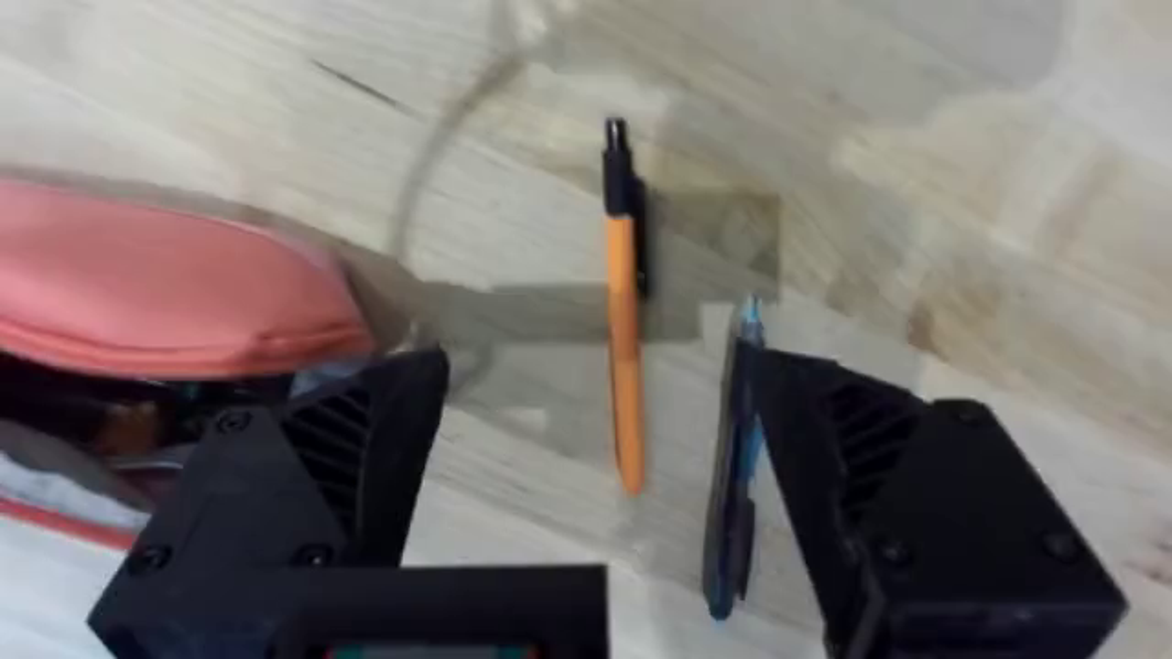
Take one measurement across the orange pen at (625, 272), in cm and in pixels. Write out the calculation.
Real size: about 14.1 cm
Opposite edges: (620, 121), (634, 492)
Size in the image = sqrt((634 - 620)^2 + (492 - 121)^2) = 371 px
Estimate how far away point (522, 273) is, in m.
0.25
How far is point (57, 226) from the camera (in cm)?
19.3
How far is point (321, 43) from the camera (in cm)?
22.7
